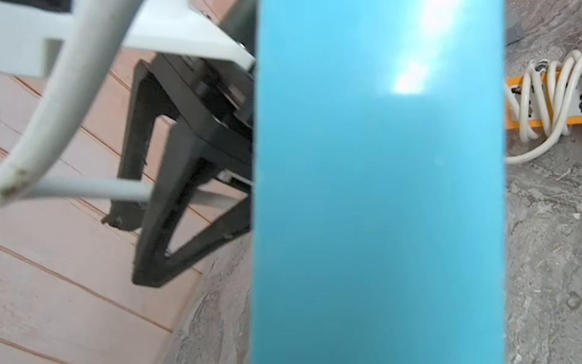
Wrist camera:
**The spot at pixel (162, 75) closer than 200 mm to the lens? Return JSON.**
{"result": true}

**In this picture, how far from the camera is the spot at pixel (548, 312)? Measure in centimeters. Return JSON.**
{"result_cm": 30.7}

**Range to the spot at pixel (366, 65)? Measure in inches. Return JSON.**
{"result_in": 2.1}

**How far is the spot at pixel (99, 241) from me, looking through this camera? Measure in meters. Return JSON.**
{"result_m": 0.539}

